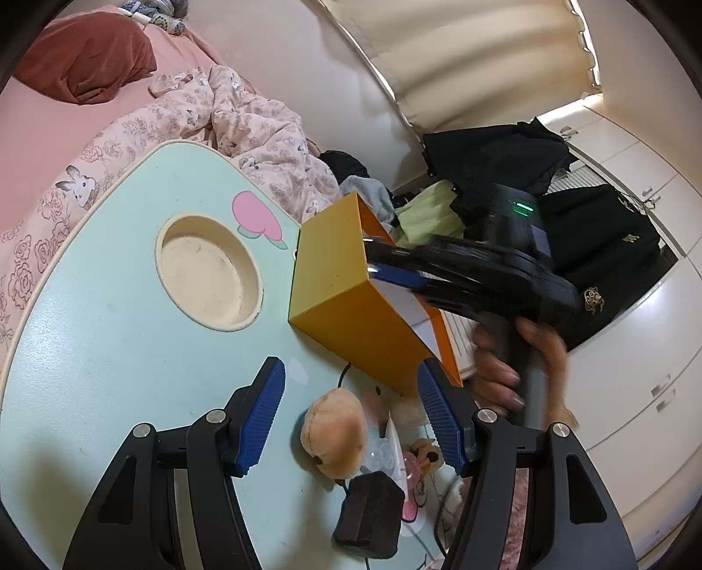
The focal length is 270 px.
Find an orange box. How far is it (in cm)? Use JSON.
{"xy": [333, 267], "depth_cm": 19.4}
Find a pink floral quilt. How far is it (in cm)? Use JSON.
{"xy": [245, 127], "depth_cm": 54.1}
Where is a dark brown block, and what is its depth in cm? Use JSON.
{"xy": [370, 517], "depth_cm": 12.0}
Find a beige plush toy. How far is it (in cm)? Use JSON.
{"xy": [335, 438], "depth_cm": 12.9}
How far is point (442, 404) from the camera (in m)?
0.082
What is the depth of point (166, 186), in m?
0.132
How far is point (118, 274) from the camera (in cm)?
8.7
